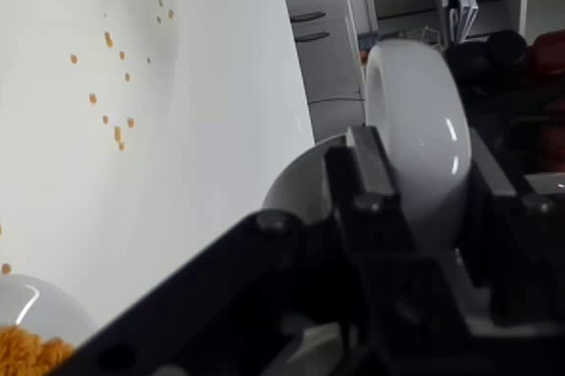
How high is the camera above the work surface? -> 5.4 inches
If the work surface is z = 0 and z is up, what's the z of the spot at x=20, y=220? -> 0.0 inches
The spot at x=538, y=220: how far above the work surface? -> 6.2 inches
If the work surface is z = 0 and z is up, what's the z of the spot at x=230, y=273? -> 4.2 inches
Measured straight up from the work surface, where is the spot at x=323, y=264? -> 4.7 inches
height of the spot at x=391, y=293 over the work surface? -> 5.1 inches
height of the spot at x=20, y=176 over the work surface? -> 0.0 inches
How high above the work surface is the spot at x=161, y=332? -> 3.9 inches
